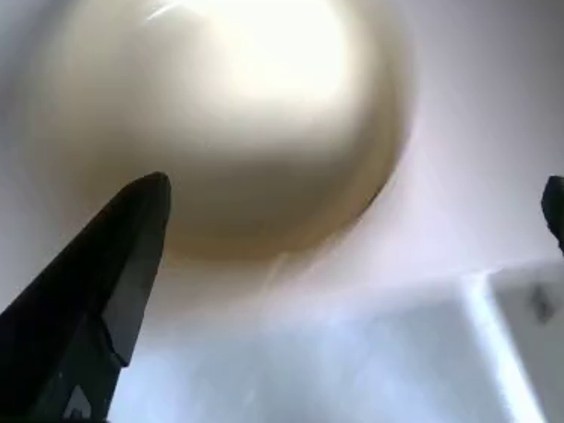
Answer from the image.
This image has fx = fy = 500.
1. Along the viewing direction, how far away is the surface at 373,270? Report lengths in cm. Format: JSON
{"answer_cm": 20.5}
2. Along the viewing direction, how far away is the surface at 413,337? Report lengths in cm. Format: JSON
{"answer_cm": 56.7}
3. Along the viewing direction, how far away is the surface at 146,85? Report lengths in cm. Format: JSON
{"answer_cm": 23.1}
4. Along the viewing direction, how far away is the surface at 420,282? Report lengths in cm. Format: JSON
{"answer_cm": 20.3}
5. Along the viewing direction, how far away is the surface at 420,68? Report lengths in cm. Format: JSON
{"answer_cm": 22.0}
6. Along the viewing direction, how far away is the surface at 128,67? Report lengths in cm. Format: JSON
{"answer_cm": 23.2}
